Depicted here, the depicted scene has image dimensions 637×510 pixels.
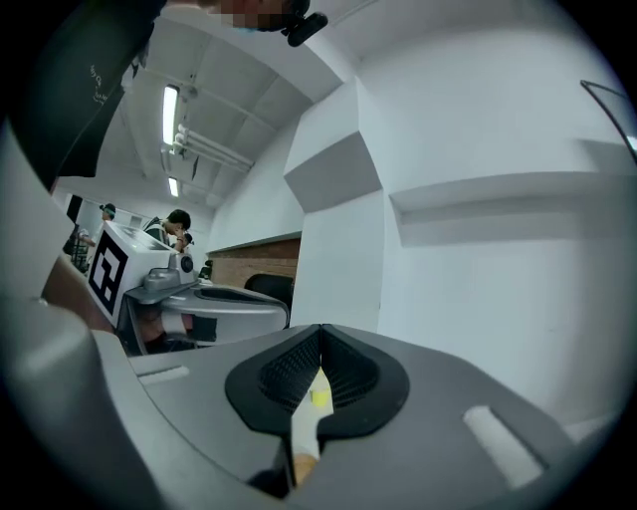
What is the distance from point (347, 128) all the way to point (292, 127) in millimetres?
1583

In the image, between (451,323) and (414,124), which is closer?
(451,323)

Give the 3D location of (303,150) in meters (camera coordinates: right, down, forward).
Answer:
(-0.075, -0.452, 0.604)

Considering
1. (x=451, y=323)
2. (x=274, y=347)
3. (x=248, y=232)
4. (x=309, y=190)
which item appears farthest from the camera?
(x=248, y=232)

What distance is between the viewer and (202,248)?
14.457 feet

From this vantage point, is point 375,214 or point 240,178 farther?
point 240,178

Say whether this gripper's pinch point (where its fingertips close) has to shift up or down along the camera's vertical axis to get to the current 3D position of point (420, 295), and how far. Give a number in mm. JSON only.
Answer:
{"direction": "down", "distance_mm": 110}

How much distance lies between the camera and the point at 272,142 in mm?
1925

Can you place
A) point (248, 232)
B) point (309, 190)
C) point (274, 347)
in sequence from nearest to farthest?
point (274, 347) < point (309, 190) < point (248, 232)

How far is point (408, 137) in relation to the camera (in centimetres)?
45.2

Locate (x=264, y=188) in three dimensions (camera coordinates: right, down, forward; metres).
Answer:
(-0.605, -0.677, 1.517)

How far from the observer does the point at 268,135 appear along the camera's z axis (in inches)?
81.85

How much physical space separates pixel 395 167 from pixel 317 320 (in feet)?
2.116

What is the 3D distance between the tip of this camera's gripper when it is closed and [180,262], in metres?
0.146

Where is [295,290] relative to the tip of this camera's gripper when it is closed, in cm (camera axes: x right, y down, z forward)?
(-10.8, 13.3, 57.6)

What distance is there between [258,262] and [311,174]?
1.189m

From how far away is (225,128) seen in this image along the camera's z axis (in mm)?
1881

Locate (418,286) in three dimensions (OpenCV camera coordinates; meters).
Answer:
(0.365, 0.132, 0.488)

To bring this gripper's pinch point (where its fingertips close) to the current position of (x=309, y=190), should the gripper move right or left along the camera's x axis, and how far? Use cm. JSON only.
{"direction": "left", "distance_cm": 4.1}

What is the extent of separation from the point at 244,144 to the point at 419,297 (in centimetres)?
326.3

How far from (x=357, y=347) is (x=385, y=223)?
441 mm

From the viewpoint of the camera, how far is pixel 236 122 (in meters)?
1.775

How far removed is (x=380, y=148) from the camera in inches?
19.12

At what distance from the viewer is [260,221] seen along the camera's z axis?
1349 mm

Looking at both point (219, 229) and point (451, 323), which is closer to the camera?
point (451, 323)

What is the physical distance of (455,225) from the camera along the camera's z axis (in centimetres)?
43.1

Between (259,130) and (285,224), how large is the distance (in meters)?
2.160
